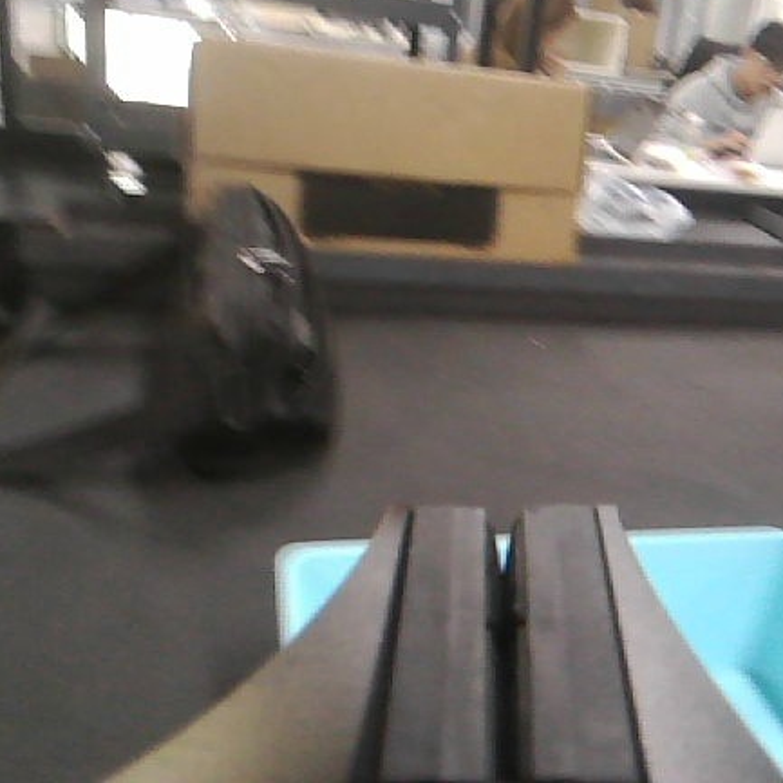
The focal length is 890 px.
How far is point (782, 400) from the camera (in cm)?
102.5
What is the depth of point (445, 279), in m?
1.10
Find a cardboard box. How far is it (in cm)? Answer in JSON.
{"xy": [292, 109], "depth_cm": 99.7}
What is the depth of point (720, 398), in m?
1.01
